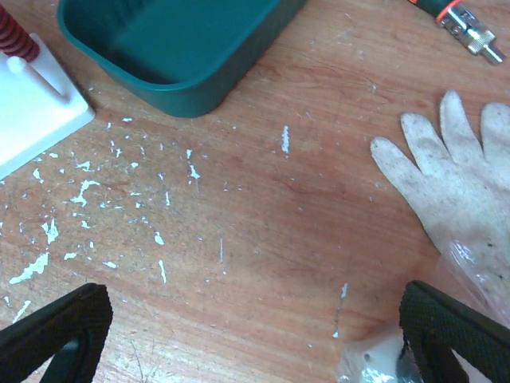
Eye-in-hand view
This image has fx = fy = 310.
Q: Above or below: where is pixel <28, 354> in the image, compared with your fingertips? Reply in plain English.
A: Pixel <28, 354> appears below the fingertips in the image.
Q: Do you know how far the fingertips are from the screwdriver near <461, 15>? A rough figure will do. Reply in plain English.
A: About 0.35 meters straight-line.
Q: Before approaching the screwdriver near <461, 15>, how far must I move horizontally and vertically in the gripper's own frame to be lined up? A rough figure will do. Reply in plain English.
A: You'd move 0.20 meters to the right and 0.09 meters up.
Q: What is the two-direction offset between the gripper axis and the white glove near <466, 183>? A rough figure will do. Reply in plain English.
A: The alignment correction needed for the white glove near <466, 183> in the gripper's own frame is 0.18 meters to the right and 0.04 meters down.
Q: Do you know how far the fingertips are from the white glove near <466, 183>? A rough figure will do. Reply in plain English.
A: About 0.25 meters straight-line.
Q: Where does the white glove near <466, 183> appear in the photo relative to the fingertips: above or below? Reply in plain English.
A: In the photo, the white glove near <466, 183> is above the fingertips.
